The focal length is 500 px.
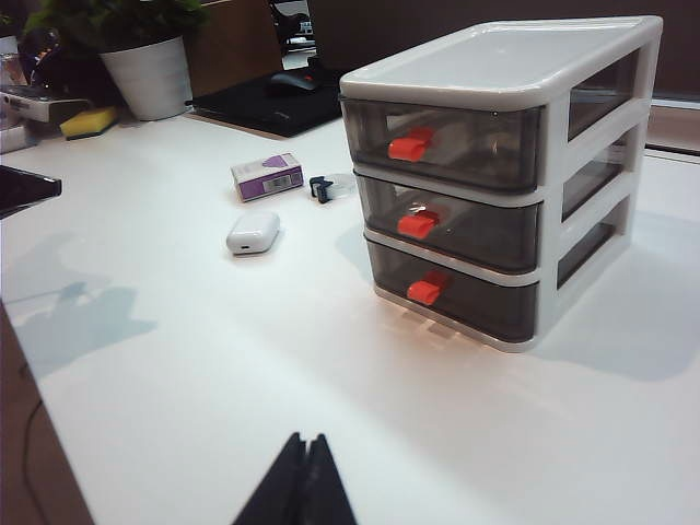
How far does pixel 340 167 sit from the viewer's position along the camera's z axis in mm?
607

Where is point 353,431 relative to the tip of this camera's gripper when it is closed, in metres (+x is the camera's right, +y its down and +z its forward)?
(0.008, 0.055, 0.173)

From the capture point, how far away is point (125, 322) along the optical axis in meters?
0.397

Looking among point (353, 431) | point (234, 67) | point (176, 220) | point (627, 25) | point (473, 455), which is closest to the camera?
point (473, 455)

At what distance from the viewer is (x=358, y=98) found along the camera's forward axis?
11.28 inches

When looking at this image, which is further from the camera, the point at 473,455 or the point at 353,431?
the point at 353,431

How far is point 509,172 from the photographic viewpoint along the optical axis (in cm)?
24.5

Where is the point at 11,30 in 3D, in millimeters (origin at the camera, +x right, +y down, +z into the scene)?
(-742, -497, 1063)

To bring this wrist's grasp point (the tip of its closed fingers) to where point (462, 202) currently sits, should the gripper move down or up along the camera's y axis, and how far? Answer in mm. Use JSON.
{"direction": "up", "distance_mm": 69}

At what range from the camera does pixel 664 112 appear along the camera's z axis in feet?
1.947

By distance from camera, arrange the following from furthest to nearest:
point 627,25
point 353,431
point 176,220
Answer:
point 176,220, point 627,25, point 353,431

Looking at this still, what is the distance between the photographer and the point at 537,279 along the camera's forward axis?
274 mm

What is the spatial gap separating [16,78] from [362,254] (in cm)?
106.6

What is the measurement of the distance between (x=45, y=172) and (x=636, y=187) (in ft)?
2.663

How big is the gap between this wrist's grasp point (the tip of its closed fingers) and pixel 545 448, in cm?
18.6

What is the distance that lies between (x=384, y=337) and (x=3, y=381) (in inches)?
10.84

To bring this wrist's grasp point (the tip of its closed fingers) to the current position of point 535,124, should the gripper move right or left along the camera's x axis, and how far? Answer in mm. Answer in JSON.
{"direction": "right", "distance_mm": 91}

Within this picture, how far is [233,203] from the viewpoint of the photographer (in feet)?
1.851

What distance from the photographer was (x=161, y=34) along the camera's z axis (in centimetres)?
91.3

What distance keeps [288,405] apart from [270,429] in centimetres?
1.8

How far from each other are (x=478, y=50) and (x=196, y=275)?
0.959 feet

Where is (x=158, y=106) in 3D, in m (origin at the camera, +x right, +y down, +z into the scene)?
(-0.380, -0.296, 0.958)

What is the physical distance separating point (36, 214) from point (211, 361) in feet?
1.450

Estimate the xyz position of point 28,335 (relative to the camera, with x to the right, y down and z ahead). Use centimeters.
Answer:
(-26.3, 6.0, 40.2)

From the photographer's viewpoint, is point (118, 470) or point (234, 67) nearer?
point (118, 470)

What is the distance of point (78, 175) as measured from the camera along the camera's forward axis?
744 mm
